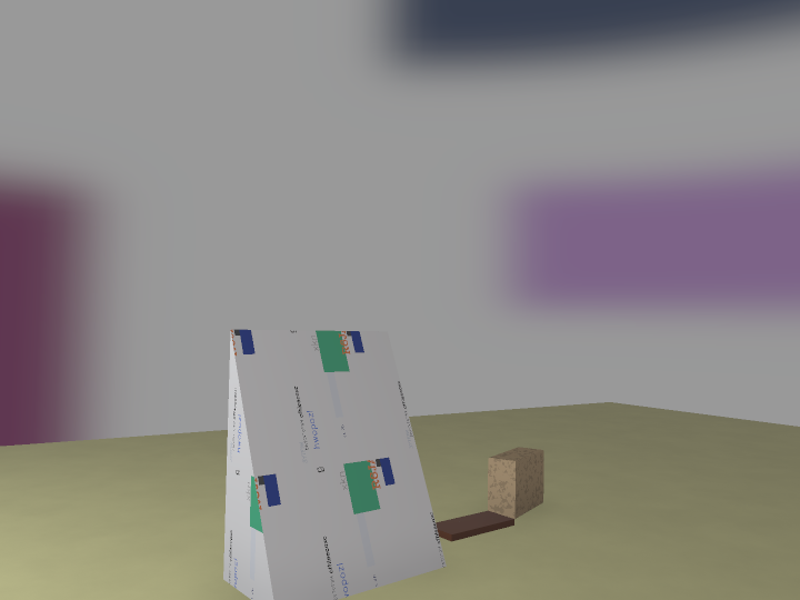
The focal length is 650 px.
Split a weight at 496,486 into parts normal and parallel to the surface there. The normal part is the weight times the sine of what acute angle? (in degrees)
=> 0°.
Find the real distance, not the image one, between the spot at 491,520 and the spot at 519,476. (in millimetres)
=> 54 mm.
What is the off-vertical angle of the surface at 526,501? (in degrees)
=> 0°.
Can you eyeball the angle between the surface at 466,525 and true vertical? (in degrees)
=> 89°.
